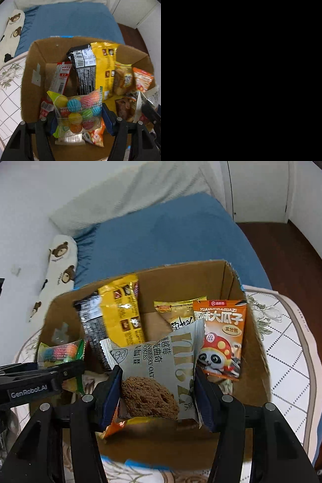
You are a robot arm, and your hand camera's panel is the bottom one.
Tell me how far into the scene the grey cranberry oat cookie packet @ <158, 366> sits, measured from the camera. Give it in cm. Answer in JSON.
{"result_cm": 10.7}
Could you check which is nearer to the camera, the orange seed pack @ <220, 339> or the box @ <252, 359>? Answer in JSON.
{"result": "box"}
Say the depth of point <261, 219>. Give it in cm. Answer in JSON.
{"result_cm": 122.1}
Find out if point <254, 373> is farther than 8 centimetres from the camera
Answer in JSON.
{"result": true}
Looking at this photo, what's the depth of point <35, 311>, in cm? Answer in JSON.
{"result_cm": 85.5}
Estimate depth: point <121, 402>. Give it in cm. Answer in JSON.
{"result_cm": 10.2}
